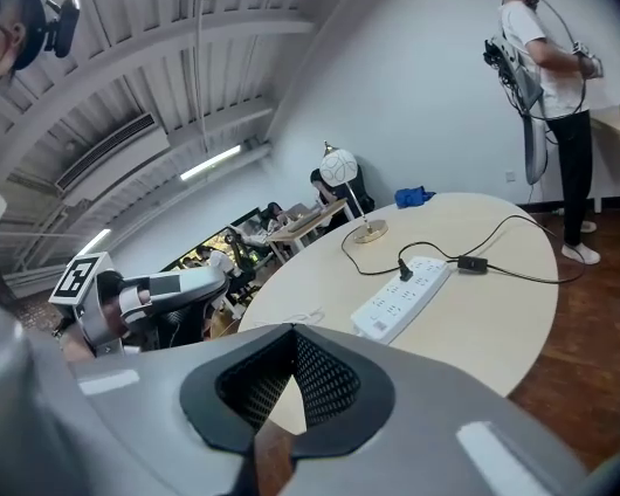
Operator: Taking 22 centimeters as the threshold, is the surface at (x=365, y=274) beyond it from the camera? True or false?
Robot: true
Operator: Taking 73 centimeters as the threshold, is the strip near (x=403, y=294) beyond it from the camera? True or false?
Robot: false
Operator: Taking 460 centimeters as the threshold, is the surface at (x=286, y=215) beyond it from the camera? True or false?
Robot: false
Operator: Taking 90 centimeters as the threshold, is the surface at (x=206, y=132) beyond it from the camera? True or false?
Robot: true
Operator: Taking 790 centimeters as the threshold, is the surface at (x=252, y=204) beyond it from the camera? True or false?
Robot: false
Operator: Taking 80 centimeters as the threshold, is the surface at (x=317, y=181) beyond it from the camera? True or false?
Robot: true
